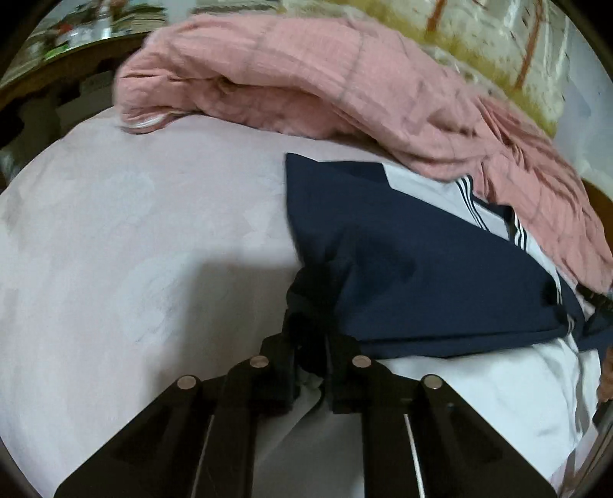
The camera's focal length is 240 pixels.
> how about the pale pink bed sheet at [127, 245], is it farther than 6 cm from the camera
Yes
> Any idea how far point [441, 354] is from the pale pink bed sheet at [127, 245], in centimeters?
The distance of point [441, 354] from the pale pink bed sheet at [127, 245] is about 22.9 cm.
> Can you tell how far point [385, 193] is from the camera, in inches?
Point [385, 193] has a depth from the camera of 8.9 in.
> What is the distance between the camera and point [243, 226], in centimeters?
The depth of point [243, 226] is 16.9 cm.
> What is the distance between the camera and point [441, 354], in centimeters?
The estimated depth of point [441, 354] from the camera is 12.8 cm.
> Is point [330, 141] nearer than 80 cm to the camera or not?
Yes
